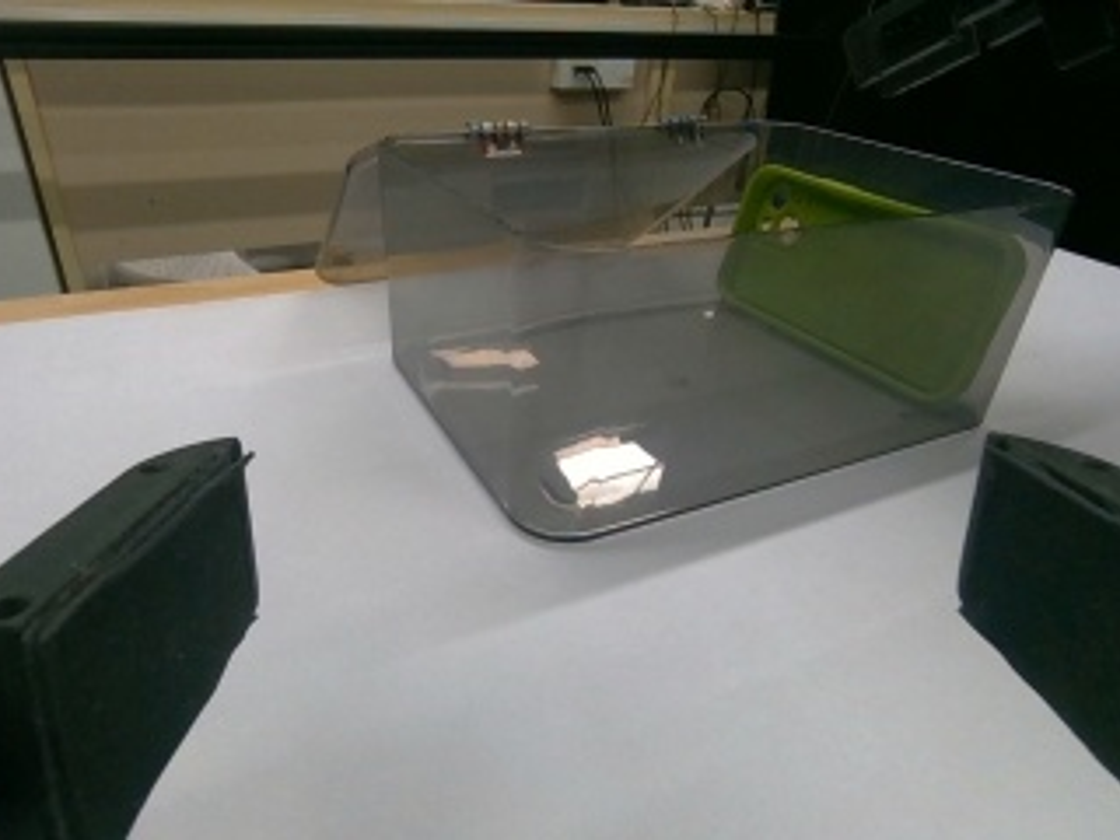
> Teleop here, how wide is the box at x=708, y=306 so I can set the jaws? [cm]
About 25.0 cm.
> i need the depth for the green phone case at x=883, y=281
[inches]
About 9.8 in.
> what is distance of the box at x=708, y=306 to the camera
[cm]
About 22.0 cm.
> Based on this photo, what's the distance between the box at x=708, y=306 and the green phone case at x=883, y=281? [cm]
About 7.2 cm.
